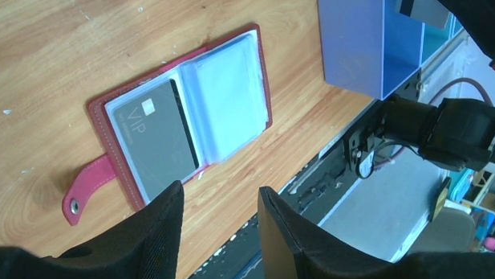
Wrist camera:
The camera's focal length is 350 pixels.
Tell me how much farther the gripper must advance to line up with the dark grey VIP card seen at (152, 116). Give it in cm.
9.6 centimetres
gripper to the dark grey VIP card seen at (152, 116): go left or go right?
left
